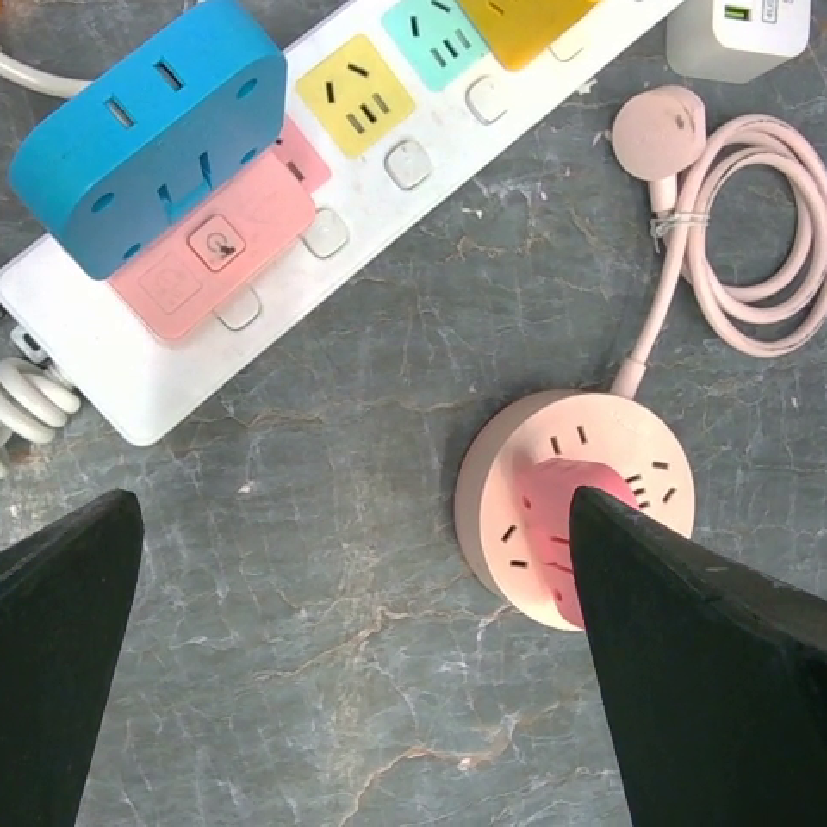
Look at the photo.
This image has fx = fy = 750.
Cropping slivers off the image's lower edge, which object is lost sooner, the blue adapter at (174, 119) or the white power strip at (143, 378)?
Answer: The white power strip.
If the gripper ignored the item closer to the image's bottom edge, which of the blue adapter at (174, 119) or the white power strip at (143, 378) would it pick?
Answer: The blue adapter.
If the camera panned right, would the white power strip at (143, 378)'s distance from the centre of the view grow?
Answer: Yes.
